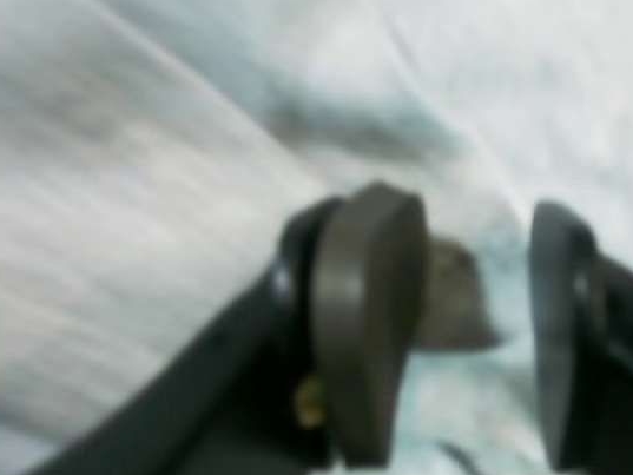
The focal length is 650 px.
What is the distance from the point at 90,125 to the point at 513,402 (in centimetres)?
10.3

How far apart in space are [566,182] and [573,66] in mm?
22

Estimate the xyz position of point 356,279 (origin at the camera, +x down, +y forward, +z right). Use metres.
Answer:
(0.005, 0.078, 0.005)

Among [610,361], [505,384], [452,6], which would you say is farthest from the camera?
[505,384]

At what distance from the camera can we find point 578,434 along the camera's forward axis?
83 millimetres

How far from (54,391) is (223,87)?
67mm

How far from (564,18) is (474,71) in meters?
0.019

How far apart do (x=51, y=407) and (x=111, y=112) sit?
0.058 metres

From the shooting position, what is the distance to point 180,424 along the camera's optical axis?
0.229 feet

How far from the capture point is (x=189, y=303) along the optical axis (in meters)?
0.130

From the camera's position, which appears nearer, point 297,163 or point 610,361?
point 610,361

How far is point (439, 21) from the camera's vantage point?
0.119m

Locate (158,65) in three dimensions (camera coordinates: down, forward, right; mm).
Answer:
(-29, 123, -26)

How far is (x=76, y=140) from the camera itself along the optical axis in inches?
5.04

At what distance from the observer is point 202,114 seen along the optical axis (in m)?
0.125

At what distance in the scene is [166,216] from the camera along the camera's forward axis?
12.8 centimetres

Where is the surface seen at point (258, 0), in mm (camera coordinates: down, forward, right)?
(-40, 119, -9)

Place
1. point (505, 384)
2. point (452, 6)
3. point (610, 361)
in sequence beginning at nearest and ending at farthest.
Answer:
point (610, 361)
point (452, 6)
point (505, 384)

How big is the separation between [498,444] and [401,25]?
9.4 centimetres

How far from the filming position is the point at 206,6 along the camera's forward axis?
120mm

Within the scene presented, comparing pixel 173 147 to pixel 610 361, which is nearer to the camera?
pixel 610 361

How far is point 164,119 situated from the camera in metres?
0.126

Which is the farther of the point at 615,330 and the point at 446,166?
the point at 446,166
